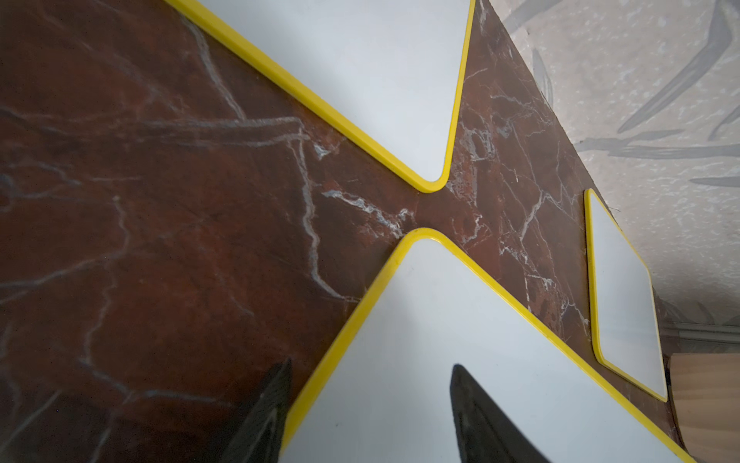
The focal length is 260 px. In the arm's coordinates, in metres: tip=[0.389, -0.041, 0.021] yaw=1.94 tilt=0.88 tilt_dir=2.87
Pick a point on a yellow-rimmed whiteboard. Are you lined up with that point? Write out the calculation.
Yellow-rimmed whiteboard: pixel (366, 60)
Where the gripper would land if lowered straight down: (345, 365)
Gap right in the image ≈ 0.013 m
Gap up in the image ≈ 0.148 m
Image right, in the arm's axes = (cos(yaw), sin(yaw)) = (cos(1.94), sin(1.94)) = (-0.361, 0.933)
Image up, in the arm's axes = (-sin(yaw), cos(yaw)) = (-0.933, -0.361)
Move = gap right · image right + gap up · image up = 0.013 · (-0.361, 0.933) + 0.148 · (-0.933, -0.361) = (-0.143, -0.041) m
New position = tip + move = (0.389, -0.041) + (-0.143, -0.041) = (0.246, -0.082) m
Distance to move = √((-0.143)² + (-0.041)²) = 0.149 m
Lined up (within 0.02 m)? 0.149 ≥ 0.02, so no
